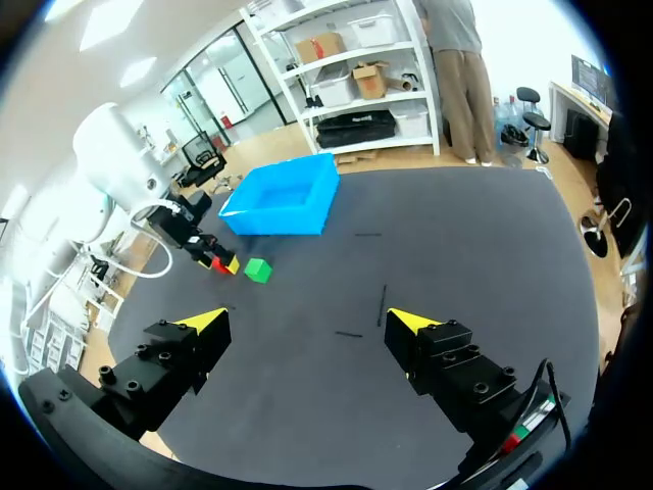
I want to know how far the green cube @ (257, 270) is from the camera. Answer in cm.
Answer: 34.7
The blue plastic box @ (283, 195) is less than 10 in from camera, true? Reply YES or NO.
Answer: NO
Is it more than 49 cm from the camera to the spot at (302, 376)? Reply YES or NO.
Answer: NO
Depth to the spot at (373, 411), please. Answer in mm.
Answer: 175
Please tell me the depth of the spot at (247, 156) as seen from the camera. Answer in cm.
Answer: 299.4
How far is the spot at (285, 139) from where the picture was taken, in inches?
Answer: 112.8
